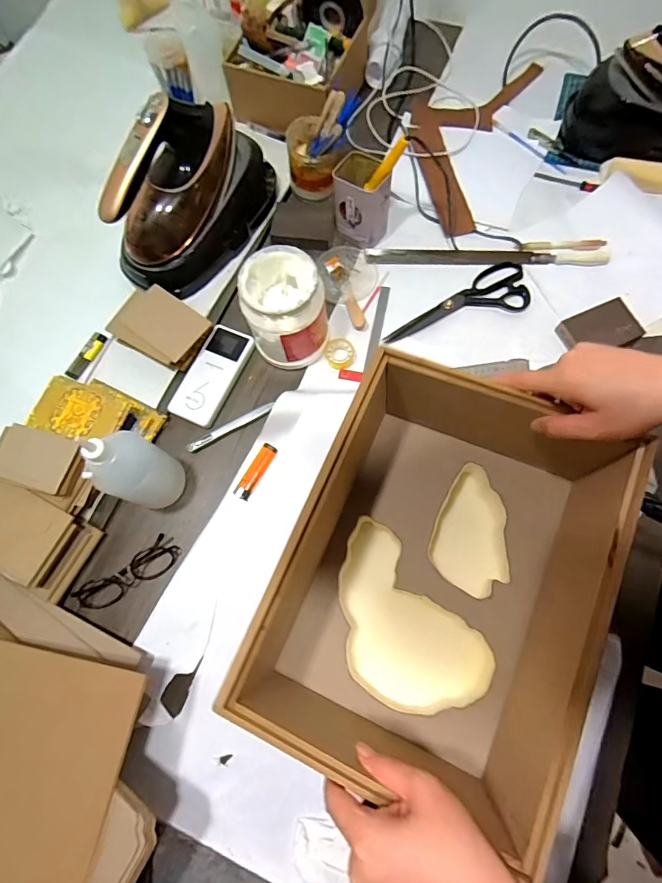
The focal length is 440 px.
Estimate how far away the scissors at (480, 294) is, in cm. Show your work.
Edge pixels: (383, 339), (530, 303)
Physical size across the view ≈ 23.2 cm
Size in the image = sqrt((530 - 383)^2 + (339 - 303)^2) = 151 px
Depth = focal length * physical size / size in the image = 440 * 23.2 / 151 = 67.6 cm
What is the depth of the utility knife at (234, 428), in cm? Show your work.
Edge pixels: (187, 450), (274, 405)
Physical size across the view ≈ 14.3 cm
Size in the image = sqrt((274 - 187)^2 + (450 - 405)^2) = 98 px
Depth = focal length * physical size / size in the image = 440 * 14.3 / 98 = 64.2 cm
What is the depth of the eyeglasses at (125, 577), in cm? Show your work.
Edge pixels: (79, 609), (176, 544)
Physical size across the view ≈ 15.4 cm
Size in the image = sqrt((176 - 79)^2 + (609 - 544)^2) = 117 px
Depth = focal length * physical size / size in the image = 440 * 15.4 / 117 = 57.9 cm
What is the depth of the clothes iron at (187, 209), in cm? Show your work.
Edge pixels: (227, 104), (136, 286)
Physical size across the view ≈ 29.5 cm
Size in the image = sqrt((227 - 136)^2 + (286 - 104)^2) = 203 px
Depth = focal length * physical size / size in the image = 440 * 29.5 / 203 = 63.9 cm
